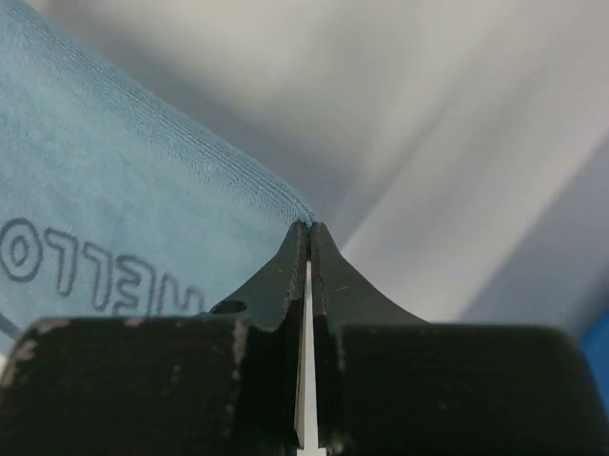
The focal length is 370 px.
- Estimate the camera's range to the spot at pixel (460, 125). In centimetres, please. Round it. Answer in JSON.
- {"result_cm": 24}
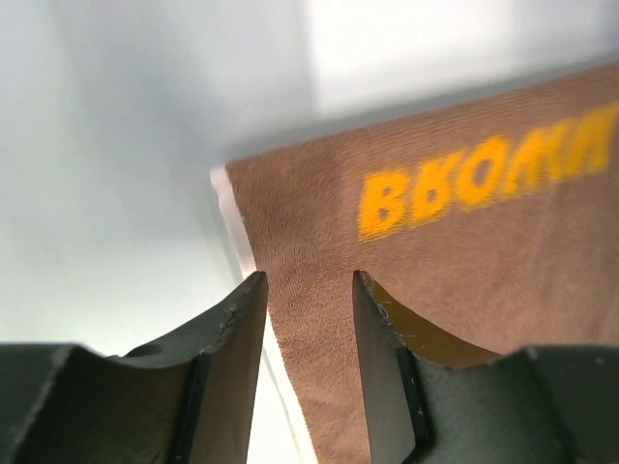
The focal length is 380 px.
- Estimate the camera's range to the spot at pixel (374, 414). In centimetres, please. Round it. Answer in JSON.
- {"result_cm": 10}
